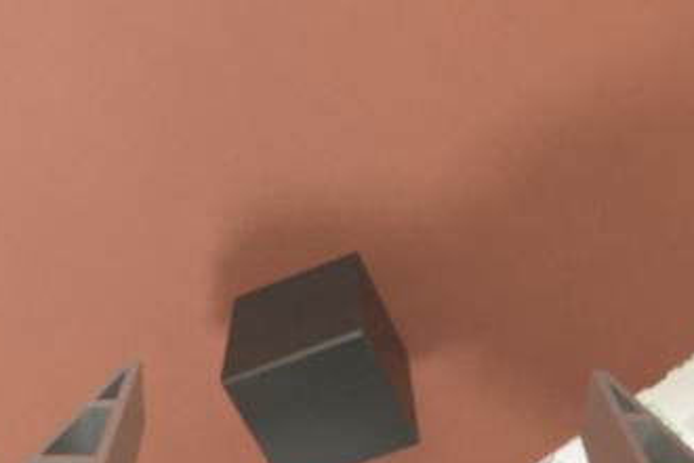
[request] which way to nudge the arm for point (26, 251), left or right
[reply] Left
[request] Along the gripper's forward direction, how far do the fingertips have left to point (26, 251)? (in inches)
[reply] ~0.9 inches
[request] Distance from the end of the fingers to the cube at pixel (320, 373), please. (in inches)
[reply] ~0.4 inches
